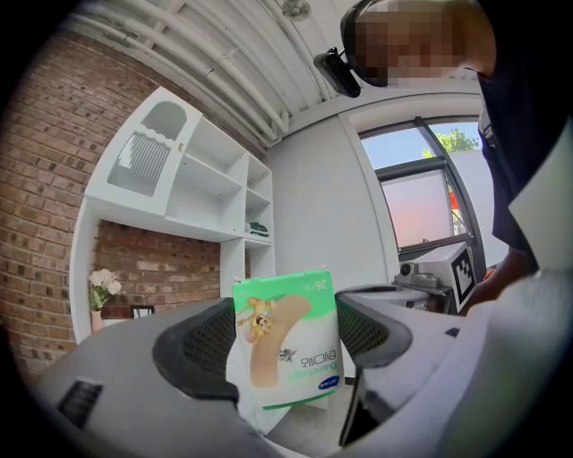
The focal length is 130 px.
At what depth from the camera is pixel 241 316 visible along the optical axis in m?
0.07

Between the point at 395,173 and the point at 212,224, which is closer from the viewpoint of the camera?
the point at 212,224

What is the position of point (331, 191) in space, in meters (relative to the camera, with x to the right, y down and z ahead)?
(0.398, -0.339, 1.179)

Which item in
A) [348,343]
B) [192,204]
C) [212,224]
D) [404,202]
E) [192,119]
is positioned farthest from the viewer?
[404,202]

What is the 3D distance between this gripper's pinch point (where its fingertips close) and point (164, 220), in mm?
595

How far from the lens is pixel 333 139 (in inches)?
52.05

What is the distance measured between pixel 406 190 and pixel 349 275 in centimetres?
108.8

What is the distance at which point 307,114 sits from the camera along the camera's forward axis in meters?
1.45

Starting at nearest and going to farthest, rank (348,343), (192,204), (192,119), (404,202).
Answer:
1. (348,343)
2. (192,119)
3. (192,204)
4. (404,202)

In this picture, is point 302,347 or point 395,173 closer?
point 302,347

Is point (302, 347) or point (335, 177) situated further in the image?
point (335, 177)

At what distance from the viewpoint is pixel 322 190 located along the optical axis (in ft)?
4.03

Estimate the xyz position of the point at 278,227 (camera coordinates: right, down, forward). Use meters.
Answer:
(-0.092, -0.013, 1.351)

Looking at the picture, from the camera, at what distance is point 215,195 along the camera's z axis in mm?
884

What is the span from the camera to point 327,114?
1383 millimetres

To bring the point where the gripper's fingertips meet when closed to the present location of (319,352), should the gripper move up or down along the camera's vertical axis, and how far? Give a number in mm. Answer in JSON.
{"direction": "down", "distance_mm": 29}

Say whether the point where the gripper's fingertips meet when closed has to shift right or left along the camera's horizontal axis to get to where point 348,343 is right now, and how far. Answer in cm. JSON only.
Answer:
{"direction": "right", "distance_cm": 3.1}

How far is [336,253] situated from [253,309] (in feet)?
3.42

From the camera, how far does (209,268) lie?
2.758 ft

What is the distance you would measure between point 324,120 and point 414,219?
1591 millimetres

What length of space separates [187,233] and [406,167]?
1940 mm

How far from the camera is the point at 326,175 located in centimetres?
124.9

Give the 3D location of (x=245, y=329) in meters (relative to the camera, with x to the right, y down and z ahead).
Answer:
(-0.027, 0.064, 0.072)

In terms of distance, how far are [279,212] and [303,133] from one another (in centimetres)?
114.6

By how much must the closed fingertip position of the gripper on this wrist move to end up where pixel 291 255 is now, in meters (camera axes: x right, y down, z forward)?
(0.022, 0.186, 1.095)

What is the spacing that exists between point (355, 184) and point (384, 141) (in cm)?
96.4

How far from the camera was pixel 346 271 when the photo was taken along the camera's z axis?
0.96m
